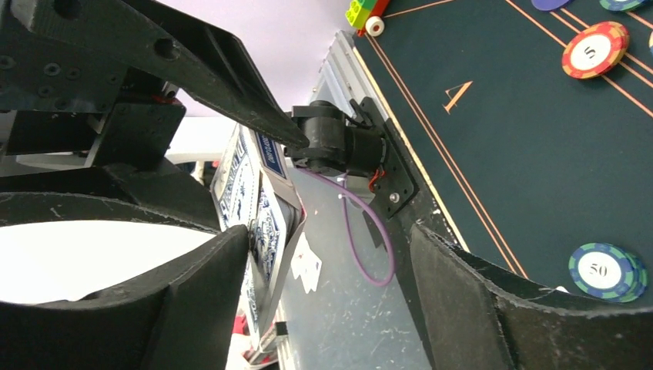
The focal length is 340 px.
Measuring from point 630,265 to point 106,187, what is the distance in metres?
0.34

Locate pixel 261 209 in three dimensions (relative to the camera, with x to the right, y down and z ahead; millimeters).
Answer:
(-30, 8, 139)

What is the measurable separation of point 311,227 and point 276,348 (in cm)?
33.6

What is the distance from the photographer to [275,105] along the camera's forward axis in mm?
187

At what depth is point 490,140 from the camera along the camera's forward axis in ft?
1.14

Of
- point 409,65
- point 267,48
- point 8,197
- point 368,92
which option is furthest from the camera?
point 267,48

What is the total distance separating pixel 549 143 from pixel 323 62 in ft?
1.68

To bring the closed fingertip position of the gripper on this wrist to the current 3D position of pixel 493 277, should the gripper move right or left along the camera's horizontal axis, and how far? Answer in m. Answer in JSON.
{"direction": "right", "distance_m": 0.043}

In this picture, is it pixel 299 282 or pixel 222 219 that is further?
pixel 299 282

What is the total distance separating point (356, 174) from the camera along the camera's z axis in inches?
19.20

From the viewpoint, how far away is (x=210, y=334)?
100 millimetres

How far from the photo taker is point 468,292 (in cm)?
8.6

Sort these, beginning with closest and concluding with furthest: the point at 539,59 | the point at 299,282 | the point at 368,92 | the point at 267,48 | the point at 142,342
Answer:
1. the point at 142,342
2. the point at 539,59
3. the point at 368,92
4. the point at 267,48
5. the point at 299,282

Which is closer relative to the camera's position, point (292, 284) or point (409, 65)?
point (409, 65)

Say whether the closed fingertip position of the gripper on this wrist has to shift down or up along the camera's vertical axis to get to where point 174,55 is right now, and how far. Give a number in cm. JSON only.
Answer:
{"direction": "up", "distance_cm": 8.2}

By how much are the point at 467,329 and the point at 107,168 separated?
18.9cm

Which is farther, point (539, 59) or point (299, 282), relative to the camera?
point (299, 282)

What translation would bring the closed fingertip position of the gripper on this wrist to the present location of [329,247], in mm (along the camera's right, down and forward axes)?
(-4, 80, 466)

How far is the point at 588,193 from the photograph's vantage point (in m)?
0.27

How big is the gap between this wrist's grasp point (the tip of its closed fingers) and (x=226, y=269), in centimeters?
4.8

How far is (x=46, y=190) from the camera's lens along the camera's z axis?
5.88 inches

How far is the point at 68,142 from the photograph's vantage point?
0.541 ft

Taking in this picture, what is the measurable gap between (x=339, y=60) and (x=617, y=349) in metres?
0.65

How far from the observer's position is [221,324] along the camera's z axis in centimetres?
10.9

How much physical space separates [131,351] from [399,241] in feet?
1.36

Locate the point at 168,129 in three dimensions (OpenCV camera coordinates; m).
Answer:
(-0.100, -0.037, 0.203)

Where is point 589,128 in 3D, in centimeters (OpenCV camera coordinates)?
(21.0, -5.0, 27.0)
